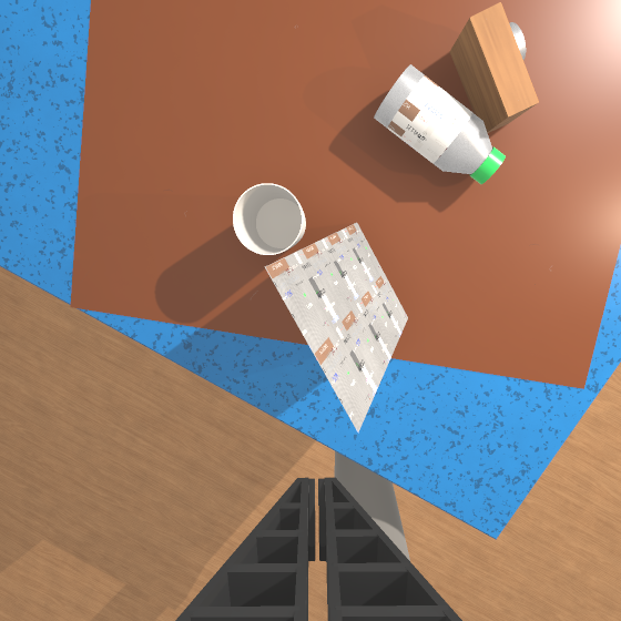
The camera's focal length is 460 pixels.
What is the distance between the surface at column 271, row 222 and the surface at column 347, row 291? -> Around 14.0 centimetres.
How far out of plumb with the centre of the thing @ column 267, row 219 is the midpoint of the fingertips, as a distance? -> Around 9.5 centimetres.
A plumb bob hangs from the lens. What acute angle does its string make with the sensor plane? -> Around 81 deg.
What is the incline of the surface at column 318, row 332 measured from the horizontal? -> Around 72 deg.
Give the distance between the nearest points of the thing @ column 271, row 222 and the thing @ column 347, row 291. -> Around 0.7 centimetres.
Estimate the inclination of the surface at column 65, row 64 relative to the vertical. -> Around 90 deg.
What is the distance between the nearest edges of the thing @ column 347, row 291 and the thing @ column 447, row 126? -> Around 8.3 centimetres.
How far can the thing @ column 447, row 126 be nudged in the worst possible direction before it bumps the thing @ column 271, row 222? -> Around 10.0 centimetres.
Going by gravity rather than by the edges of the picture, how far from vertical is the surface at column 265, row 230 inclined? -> Around 89 deg.
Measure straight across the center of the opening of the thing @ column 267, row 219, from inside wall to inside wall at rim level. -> Around 5.4 centimetres.
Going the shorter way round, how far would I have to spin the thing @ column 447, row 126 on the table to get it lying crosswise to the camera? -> Around 37 deg.
